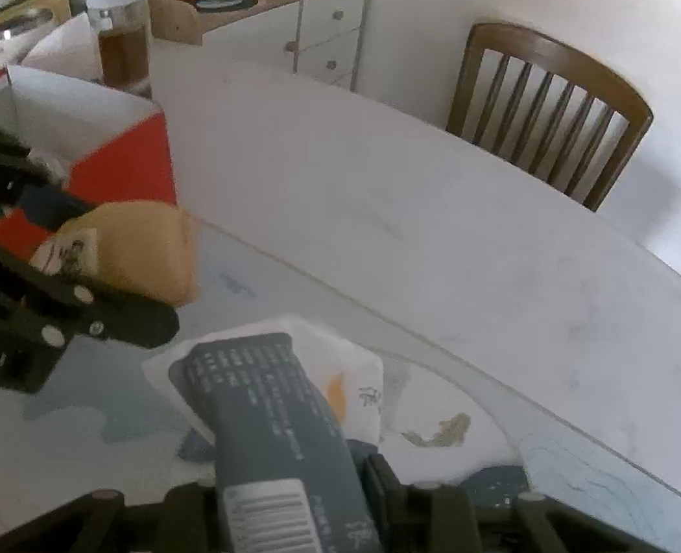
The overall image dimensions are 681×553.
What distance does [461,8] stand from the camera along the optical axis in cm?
100.5

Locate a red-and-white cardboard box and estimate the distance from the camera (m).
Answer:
[122, 166], 0.329 m

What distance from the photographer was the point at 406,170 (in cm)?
50.5

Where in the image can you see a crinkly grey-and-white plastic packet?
(278, 426)

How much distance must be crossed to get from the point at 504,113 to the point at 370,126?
67.9 cm

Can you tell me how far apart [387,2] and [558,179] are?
0.609 metres

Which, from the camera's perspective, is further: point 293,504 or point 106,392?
point 106,392

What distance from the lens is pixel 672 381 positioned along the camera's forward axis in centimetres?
37.5

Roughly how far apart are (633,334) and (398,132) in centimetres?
34.1

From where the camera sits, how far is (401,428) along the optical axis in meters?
0.312

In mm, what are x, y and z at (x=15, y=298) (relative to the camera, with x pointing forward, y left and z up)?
(114, 91, -3)

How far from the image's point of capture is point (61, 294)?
123 millimetres

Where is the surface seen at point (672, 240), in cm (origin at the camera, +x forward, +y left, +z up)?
(103.9, -85.8, 12.8)

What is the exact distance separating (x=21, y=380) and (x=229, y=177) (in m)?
0.378

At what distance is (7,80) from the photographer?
0.418 metres

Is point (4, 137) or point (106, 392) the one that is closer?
point (4, 137)

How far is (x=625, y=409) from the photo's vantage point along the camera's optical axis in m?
0.347

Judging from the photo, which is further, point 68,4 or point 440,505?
point 68,4

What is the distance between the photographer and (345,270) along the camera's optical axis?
1.307ft
